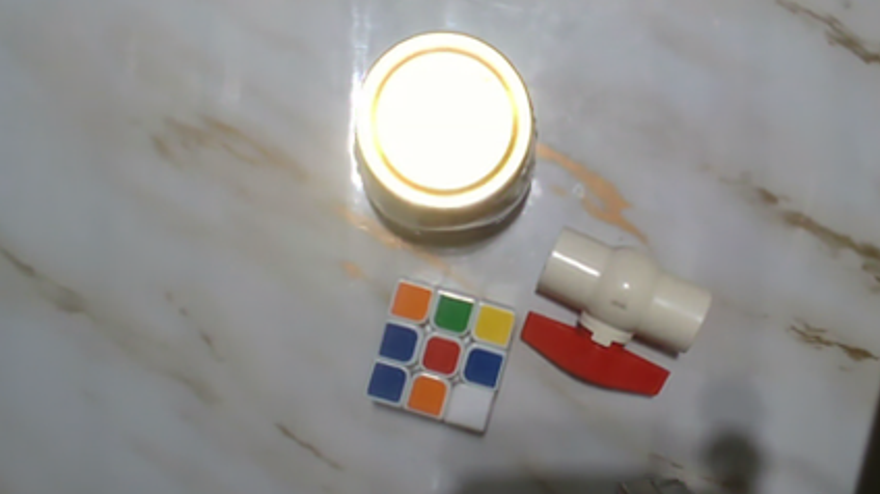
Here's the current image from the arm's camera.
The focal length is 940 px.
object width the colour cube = 0.05 m
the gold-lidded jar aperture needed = 0.07 m
